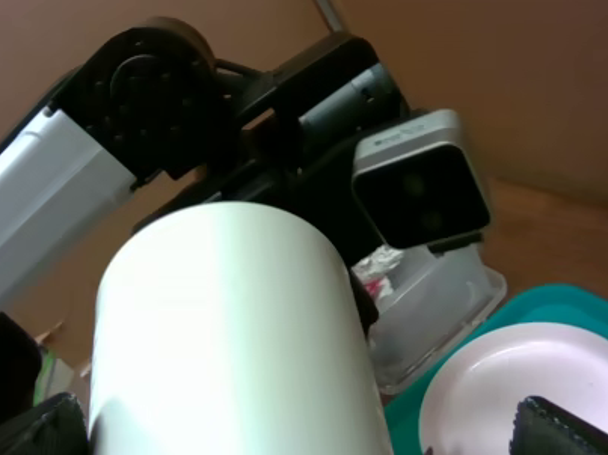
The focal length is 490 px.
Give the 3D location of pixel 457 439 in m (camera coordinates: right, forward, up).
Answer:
(0.138, 0.432, -0.190)

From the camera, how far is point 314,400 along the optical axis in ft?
0.310

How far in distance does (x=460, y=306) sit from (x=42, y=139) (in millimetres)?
439

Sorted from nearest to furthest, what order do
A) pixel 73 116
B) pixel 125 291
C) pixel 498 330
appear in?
pixel 125 291
pixel 73 116
pixel 498 330

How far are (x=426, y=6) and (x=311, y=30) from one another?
0.416 metres

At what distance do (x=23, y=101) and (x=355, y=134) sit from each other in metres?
0.897

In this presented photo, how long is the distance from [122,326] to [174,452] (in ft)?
0.117

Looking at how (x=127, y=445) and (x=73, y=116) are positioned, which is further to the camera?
(x=73, y=116)

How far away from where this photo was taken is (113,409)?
9.9 cm

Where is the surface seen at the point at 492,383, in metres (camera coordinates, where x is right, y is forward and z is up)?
(0.177, 0.457, -0.147)

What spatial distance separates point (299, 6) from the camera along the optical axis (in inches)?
36.53

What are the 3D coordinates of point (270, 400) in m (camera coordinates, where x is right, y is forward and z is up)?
(-0.006, 0.092, -0.033)

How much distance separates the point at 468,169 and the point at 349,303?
7.5 cm

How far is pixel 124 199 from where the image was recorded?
246 millimetres

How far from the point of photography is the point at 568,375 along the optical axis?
423mm

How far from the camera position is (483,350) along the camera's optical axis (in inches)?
18.85

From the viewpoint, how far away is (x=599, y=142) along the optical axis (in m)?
0.494

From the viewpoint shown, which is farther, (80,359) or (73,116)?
(80,359)

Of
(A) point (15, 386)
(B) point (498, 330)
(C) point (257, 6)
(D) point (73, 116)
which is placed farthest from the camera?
(C) point (257, 6)

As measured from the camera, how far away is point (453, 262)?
495 millimetres

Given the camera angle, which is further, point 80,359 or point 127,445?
point 80,359

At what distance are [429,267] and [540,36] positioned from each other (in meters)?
0.241

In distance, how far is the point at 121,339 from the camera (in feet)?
0.357
